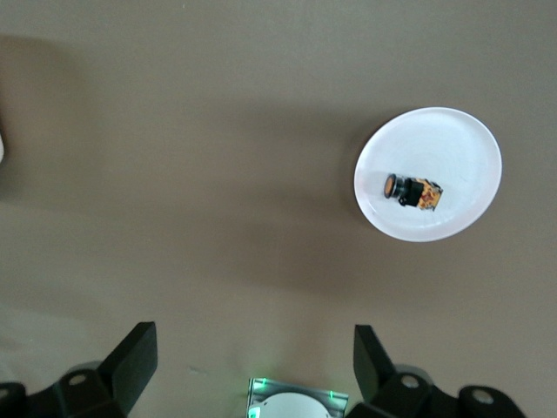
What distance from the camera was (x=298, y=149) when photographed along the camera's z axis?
1.521 ft

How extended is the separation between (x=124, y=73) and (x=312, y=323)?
1.577 ft

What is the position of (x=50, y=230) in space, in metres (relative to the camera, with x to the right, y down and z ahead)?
(-0.394, 0.034, 0.569)

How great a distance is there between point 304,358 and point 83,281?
1.395 ft

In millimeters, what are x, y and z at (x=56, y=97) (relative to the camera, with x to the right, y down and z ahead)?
(-320, -161, 475)

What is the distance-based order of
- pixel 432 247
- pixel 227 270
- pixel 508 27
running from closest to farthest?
pixel 508 27, pixel 432 247, pixel 227 270

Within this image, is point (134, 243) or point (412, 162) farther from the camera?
point (134, 243)

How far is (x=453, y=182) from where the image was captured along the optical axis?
45.1 centimetres

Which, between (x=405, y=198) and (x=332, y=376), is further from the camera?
(x=332, y=376)

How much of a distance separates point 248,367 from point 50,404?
1.939 feet

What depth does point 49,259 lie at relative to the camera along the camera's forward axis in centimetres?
59.6

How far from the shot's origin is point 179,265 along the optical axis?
565mm

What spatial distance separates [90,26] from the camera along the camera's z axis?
1.421ft

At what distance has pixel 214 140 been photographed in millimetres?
473

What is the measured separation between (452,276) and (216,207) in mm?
375

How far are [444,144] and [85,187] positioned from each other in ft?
1.74

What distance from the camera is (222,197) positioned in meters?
0.51

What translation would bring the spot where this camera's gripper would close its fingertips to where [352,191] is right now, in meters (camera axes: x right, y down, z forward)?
(0.112, -0.087, 0.315)

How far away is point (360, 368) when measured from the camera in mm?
136

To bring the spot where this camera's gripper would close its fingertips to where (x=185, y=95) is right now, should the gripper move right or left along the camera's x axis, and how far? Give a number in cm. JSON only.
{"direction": "left", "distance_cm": 11.7}

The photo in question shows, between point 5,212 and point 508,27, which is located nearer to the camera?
point 508,27

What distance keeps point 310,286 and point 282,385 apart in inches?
9.53

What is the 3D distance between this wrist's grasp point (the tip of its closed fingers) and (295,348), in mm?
482

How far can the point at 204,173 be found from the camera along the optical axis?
0.49 m

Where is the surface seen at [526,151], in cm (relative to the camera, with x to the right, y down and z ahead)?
(31.6, -7.5, 42.8)

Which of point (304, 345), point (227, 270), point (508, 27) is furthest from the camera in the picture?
point (304, 345)

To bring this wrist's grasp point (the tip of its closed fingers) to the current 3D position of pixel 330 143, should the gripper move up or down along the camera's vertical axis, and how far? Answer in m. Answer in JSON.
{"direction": "up", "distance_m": 0.150}
